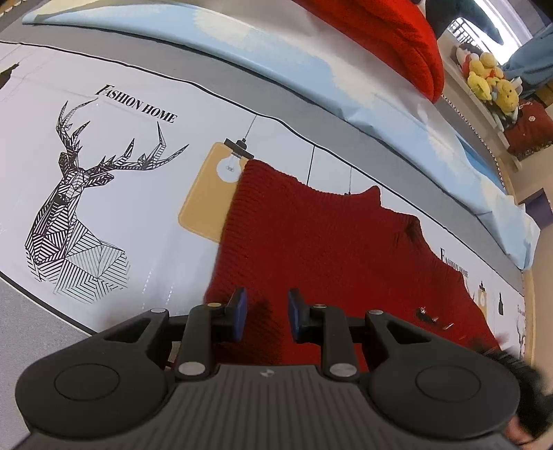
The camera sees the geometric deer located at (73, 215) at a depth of 19.6 cm.
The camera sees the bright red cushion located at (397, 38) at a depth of 36.5 cm.
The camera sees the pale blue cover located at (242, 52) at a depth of 35.1 cm.
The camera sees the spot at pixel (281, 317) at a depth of 22.7 cm.
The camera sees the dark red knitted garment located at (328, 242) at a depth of 27.6 cm.
